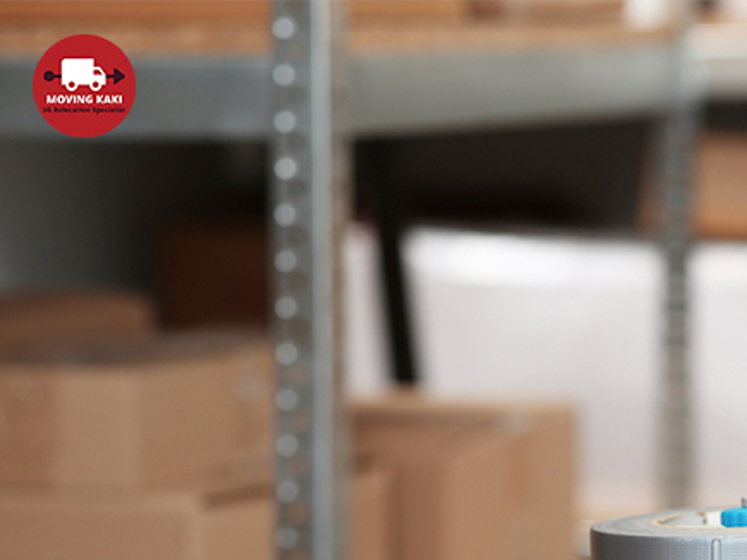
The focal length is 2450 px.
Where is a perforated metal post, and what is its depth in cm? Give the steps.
Location: (679, 275)
Endpoints: (675, 505), (686, 11)
Apparent span = √((686 − 675)² + (505 − 11)²) = 494 px
True span ≈ 43.6 cm
Depth = focal length × true span / apparent span = 2450 × 43.6 / 494 = 216.2 cm
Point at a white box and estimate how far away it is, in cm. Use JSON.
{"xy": [610, 354], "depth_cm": 221.6}
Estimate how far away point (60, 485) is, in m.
1.57
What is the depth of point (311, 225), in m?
1.48
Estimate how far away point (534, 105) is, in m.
1.78
